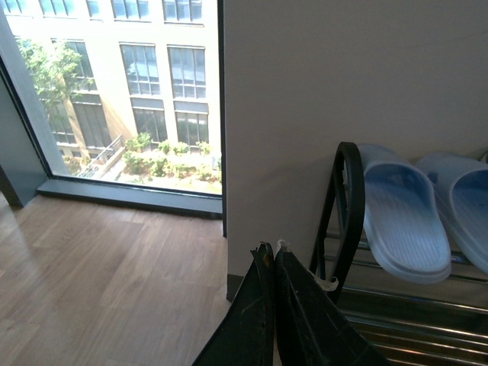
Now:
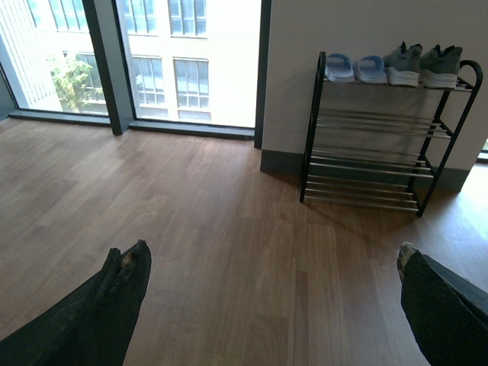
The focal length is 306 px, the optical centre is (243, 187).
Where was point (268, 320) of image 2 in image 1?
hidden
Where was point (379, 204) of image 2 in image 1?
hidden
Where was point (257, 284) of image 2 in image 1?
hidden
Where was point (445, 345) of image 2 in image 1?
on the gripper
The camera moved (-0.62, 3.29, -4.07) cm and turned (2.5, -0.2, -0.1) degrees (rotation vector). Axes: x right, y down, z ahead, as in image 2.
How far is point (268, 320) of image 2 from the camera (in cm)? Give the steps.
Same point in image 1: hidden, so can't triangulate
Estimated depth ~ 80.7 cm
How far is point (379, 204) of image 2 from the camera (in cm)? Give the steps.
Same point in image 1: hidden, so can't triangulate
Estimated depth ~ 120.7 cm
